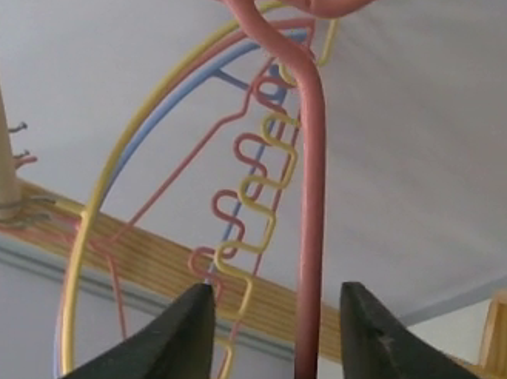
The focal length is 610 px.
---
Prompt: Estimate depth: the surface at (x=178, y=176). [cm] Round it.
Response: 74

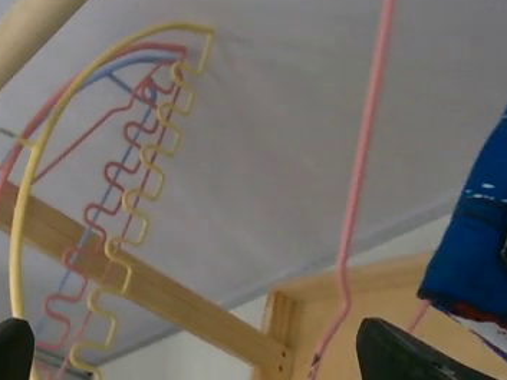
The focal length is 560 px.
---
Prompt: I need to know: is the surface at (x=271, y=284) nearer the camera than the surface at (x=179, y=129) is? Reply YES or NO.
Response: NO

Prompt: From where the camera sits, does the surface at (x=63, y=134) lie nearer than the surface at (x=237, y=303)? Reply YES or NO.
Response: YES

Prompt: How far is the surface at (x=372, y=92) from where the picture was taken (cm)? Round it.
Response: 64

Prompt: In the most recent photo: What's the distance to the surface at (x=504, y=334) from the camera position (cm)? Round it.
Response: 30

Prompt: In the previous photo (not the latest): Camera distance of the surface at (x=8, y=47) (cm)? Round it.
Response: 60

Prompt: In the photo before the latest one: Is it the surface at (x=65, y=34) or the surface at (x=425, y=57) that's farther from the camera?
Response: surface at (x=65, y=34)

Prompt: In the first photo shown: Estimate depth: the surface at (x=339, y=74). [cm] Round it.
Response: 52

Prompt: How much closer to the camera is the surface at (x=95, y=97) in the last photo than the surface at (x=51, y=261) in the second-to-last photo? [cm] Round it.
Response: 43

